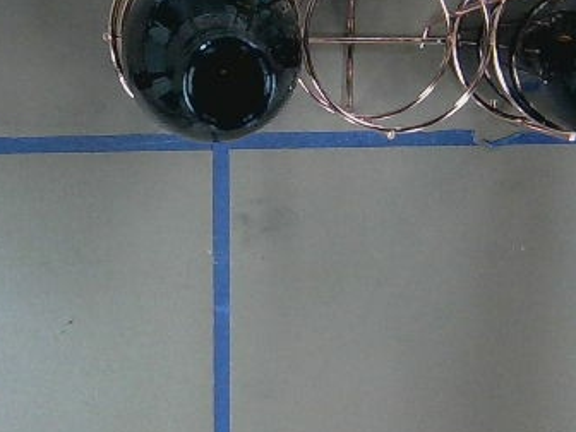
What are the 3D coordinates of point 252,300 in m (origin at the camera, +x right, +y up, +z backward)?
(-0.022, -0.052, -0.489)

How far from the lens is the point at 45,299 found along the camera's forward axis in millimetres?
473

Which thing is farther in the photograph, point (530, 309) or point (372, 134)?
point (530, 309)

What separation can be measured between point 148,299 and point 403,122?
186mm

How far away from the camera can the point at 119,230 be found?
1.544 feet

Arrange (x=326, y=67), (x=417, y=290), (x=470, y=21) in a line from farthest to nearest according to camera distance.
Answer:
(x=417, y=290), (x=326, y=67), (x=470, y=21)

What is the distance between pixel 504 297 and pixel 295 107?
0.579 ft

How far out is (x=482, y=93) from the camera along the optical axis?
44.3cm

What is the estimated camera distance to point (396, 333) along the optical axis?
0.504 metres

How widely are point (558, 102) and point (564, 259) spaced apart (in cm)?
20.3

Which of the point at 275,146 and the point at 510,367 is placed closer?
the point at 275,146

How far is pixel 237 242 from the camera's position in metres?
0.481

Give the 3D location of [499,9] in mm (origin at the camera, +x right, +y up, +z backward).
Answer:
(95, 93, -362)

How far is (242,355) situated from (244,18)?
0.872ft

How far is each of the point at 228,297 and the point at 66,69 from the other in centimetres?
16.7

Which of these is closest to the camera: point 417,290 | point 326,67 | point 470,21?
point 470,21

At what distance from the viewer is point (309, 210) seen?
48.2 centimetres

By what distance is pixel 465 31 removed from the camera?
1.358ft

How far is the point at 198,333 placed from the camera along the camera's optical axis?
1.604ft

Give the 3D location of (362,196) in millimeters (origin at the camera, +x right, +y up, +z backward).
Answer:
(45, 12, -484)

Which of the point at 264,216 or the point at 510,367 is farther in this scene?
the point at 510,367

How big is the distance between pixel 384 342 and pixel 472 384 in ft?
0.207

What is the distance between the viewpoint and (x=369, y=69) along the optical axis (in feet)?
1.541
